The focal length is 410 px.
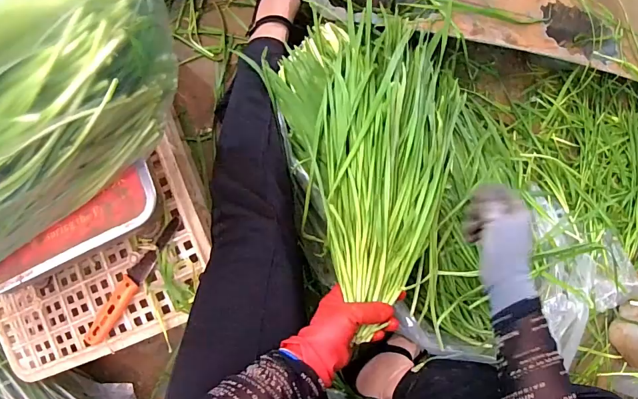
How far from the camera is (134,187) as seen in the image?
0.434 meters

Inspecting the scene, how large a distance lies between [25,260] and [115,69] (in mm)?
289

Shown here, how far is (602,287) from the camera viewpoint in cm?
69.4

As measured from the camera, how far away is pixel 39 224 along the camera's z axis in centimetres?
38.2

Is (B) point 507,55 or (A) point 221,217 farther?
(B) point 507,55

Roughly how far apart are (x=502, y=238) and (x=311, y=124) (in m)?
0.316

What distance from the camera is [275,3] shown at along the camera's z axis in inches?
25.36

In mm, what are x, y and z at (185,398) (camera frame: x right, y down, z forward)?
(-155, 229, 412)

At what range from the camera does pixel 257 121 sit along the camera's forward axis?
568mm

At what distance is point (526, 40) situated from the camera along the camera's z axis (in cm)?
66.6

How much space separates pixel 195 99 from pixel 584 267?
30.48 inches

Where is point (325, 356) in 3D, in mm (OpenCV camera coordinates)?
(6, 171, 423)

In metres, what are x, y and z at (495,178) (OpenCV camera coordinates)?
(0.311, -0.035, 0.674)

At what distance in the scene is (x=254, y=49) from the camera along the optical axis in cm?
62.2

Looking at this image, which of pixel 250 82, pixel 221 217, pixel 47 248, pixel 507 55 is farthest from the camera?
pixel 507 55

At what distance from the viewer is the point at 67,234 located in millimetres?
416

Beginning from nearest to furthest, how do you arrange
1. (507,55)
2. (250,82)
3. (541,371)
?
(541,371) → (250,82) → (507,55)

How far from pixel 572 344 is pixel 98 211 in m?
0.734

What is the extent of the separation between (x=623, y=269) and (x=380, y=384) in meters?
0.554

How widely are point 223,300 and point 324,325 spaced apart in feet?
0.403

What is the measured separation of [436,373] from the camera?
1.769 feet

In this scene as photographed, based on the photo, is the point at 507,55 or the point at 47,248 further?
the point at 507,55
